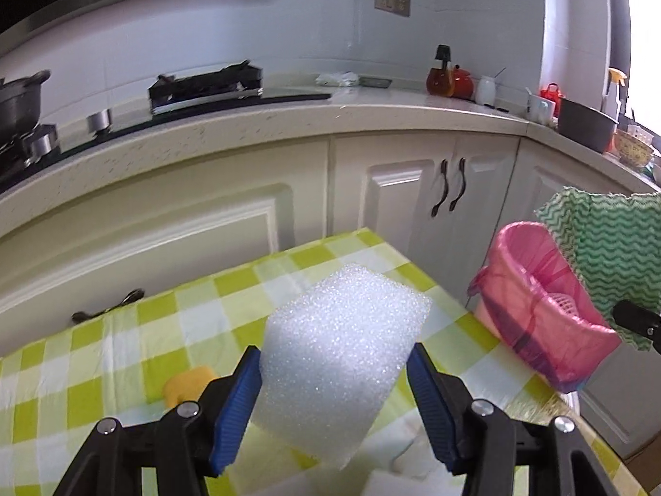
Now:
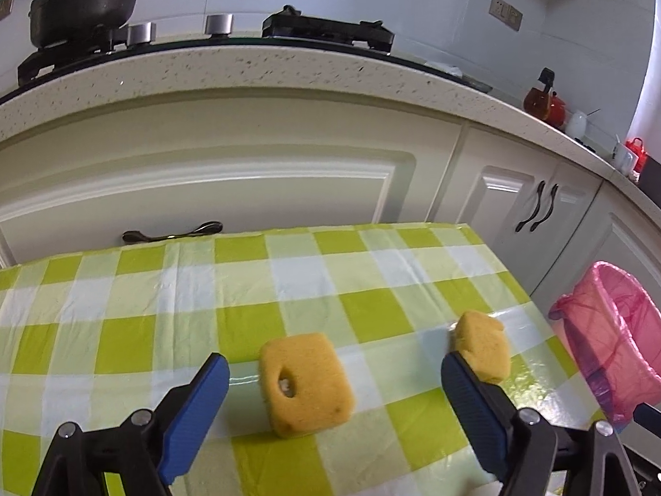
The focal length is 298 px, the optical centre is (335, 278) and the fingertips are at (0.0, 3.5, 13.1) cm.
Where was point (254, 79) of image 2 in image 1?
[122, 172]
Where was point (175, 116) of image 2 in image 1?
[80, 215]
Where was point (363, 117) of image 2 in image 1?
[226, 168]
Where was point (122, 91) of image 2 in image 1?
[35, 209]
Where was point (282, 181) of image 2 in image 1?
[178, 243]
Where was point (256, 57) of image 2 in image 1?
[118, 154]
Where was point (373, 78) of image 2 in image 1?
[215, 135]
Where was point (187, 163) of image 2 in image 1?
[100, 249]
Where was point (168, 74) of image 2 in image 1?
[61, 188]
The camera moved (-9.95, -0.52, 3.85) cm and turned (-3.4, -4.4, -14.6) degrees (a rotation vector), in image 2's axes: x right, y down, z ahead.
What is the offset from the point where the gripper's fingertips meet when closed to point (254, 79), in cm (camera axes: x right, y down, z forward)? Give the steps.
Match in image 1: (122, 172)
Lens distortion: too large to triangulate
Estimated depth ≈ 20.7 cm
Right of the camera ≈ -7.0 cm
Down from the camera ≈ -17.0 cm
From the fingertips = (right, down, depth) − fingertips = (-7.0, -17.0, 20.7) − (0.0, 3.5, 13.1) = (-7.0, -20.5, 7.6) cm
Between the fingers? no
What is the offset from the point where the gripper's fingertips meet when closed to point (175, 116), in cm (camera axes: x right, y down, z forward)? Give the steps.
Match in image 1: (80, 215)
Lens distortion: too large to triangulate
Estimated depth ≈ 22.4 cm
Right of the camera ≈ -15.3 cm
Down from the camera ≈ -15.4 cm
From the fingertips = (right, down, depth) − fingertips = (-15.3, -15.4, 22.4) − (0.0, 3.5, 13.1) = (-15.3, -18.9, 9.3) cm
Between the fingers? no
